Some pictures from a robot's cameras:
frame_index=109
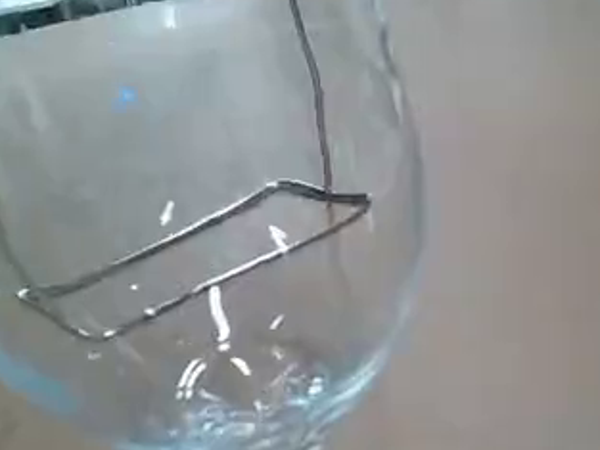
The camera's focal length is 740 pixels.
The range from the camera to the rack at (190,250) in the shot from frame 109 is 105 millimetres.
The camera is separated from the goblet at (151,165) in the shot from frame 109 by 99 millimetres.
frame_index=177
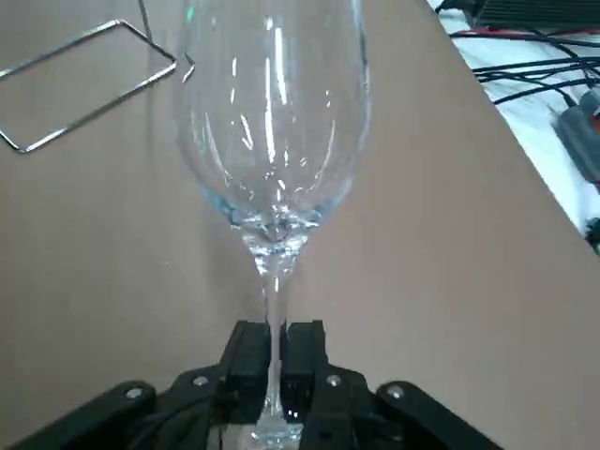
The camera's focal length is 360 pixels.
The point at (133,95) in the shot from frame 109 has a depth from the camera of 96 millimetres.
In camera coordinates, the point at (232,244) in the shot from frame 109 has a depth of 106 millimetres.
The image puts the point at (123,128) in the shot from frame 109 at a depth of 97 millimetres.
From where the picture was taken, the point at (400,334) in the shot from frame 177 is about 300 millimetres away.
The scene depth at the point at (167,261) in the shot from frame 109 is 105 millimetres.
